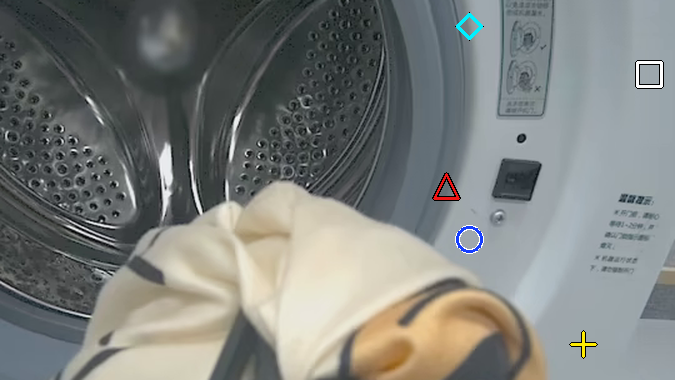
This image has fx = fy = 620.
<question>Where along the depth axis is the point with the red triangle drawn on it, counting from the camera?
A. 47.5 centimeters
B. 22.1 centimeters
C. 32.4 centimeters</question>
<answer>C. 32.4 centimeters</answer>
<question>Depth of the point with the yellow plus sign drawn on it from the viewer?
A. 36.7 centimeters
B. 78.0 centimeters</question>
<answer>A. 36.7 centimeters</answer>
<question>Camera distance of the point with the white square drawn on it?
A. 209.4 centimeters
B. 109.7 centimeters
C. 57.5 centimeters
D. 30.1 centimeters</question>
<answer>D. 30.1 centimeters</answer>
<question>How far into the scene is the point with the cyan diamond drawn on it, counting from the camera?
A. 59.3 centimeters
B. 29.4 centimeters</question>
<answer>B. 29.4 centimeters</answer>
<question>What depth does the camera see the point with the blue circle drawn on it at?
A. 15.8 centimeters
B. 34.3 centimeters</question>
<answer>B. 34.3 centimeters</answer>
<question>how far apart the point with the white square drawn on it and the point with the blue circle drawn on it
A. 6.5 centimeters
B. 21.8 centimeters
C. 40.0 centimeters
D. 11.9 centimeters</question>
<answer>D. 11.9 centimeters</answer>
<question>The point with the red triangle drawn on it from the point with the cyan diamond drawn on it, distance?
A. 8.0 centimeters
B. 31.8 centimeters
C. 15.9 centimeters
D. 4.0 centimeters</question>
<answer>A. 8.0 centimeters</answer>
